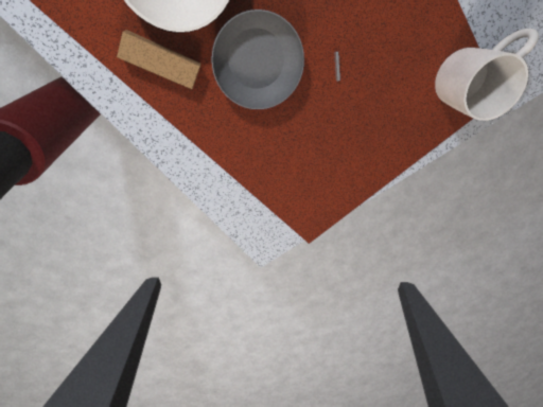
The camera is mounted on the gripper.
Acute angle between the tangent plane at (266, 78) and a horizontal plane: 1°
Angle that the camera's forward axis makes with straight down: 33°
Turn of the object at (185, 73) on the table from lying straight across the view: 26°
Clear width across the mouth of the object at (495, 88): 7 centimetres
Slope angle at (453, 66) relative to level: 87°
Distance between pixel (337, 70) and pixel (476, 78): 20 centimetres
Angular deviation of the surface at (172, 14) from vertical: 42°
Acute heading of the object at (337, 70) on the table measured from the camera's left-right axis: 80°
